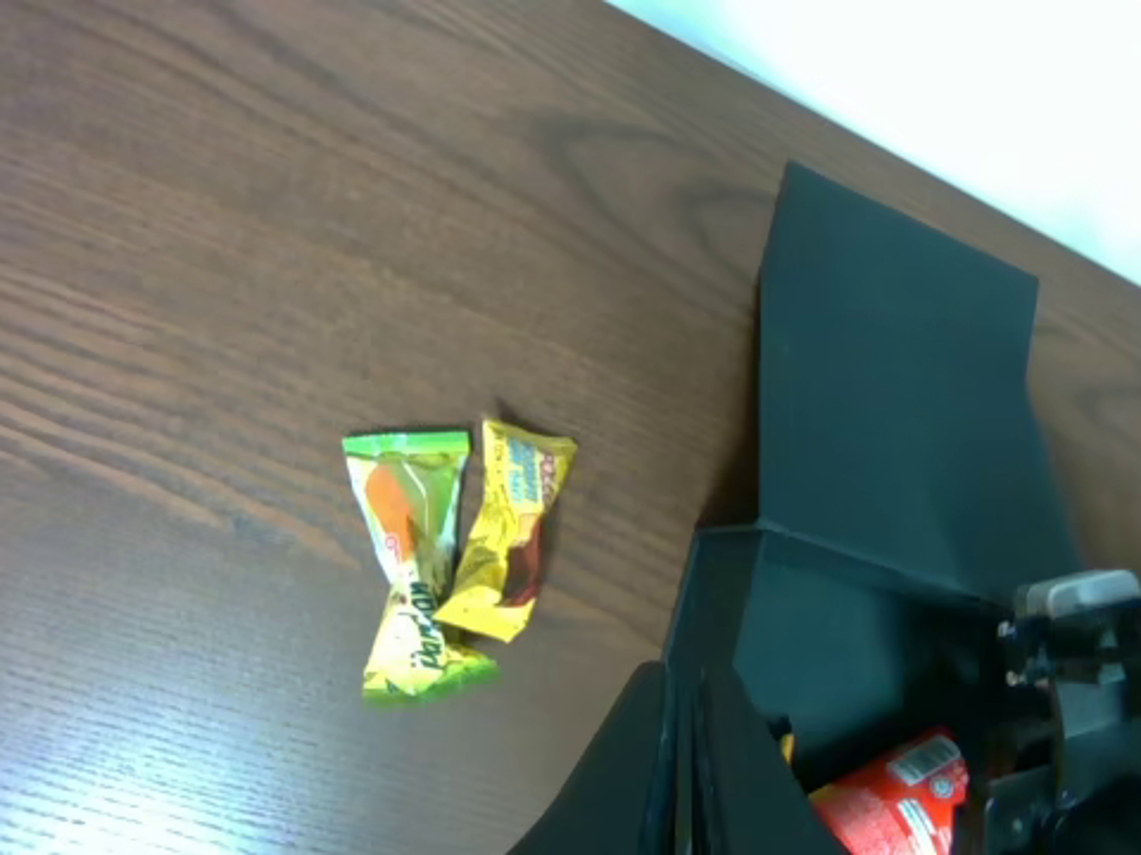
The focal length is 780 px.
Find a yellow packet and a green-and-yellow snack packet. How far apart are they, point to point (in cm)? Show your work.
Yellow packet: pixel (528, 459), depth ≈ 36.7 cm
Green-and-yellow snack packet: pixel (424, 666), depth ≈ 33.7 cm
Difference across the image ≈ 9.8 cm
Depth difference = 36.7 − 33.7 = 3.0 cm
Straight-line distance = √(difference across the image² + depth difference²) = √(9.8² + 3.0²) = 10.2 cm
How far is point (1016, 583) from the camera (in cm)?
39.3
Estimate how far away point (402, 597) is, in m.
0.336
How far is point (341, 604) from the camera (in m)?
0.360
